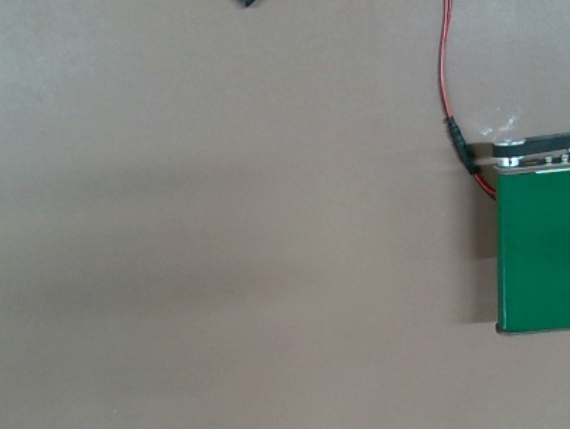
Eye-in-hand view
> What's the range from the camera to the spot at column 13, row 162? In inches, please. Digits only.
22.1
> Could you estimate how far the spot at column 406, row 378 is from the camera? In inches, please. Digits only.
23.2
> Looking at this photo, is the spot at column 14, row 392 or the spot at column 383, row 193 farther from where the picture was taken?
spot at column 14, row 392
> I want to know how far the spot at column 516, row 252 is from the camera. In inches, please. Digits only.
18.6
